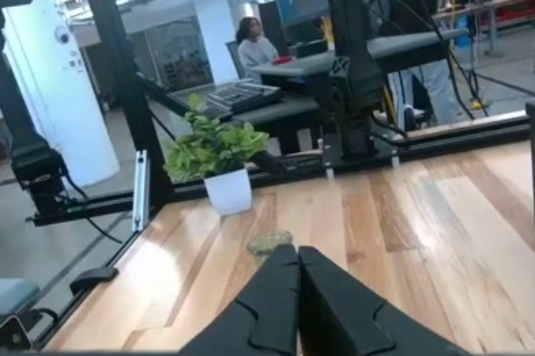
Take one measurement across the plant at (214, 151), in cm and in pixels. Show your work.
Real size ~ 11.1 cm
Edges: (173, 143), (247, 159)
Apparent size = sqrt((247 - 173)**2 + (159 - 143)**2) = 76 px
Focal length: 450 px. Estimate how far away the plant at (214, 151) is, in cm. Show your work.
Depth = focal length * real size / apparent size = 450 * 11.1 / 76 = 65.7 cm
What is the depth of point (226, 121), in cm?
107.8
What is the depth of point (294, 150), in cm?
106.5
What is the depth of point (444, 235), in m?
0.48
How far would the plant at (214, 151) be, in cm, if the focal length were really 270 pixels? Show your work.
Depth = focal length * real size / apparent size = 270 * 11.1 / 76 = 39.4 cm
